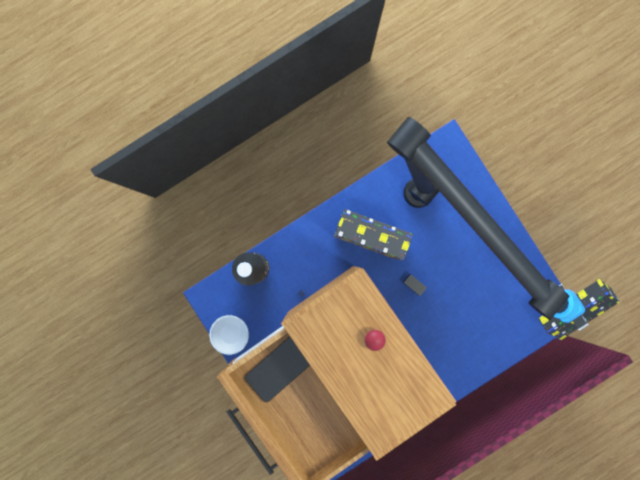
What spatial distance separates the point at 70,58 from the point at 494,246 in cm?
176.2

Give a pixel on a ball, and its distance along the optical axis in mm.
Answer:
[375,340], 1854 mm

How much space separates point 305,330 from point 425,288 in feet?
1.595

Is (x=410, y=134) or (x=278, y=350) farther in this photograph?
(x=278, y=350)

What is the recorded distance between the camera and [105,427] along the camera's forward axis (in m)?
3.004

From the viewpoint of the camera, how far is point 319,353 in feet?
6.221

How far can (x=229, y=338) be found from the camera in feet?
7.602

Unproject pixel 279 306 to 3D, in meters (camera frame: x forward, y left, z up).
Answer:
(2.323, 0.100, -0.165)

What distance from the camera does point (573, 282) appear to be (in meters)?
3.011

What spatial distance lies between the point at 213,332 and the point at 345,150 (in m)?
0.949

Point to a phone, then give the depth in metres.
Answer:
[277, 370], 2.022 metres

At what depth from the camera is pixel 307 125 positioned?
9.914 feet

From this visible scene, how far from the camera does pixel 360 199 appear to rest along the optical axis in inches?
91.63

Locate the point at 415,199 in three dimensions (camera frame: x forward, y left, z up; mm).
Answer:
(2284, -233, 99)

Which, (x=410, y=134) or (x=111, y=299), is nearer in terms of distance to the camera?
(x=410, y=134)

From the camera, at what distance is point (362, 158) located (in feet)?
9.907

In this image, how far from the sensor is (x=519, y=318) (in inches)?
91.40

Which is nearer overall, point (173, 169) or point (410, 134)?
point (410, 134)

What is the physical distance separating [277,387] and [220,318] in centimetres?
33.1
